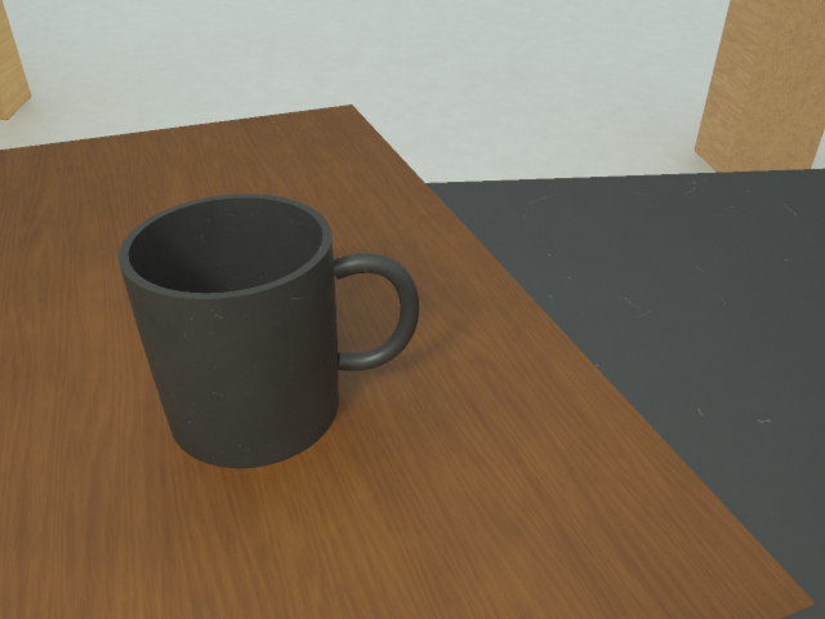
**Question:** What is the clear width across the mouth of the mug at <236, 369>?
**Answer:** Approximately 87mm

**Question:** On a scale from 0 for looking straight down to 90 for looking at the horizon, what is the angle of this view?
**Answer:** Approximately 55 deg

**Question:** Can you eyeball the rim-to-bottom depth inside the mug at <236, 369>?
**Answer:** Approximately 101mm

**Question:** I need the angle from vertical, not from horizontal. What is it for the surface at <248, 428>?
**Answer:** Approximately 2 deg

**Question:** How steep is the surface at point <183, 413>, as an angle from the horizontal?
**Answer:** Approximately 88 deg

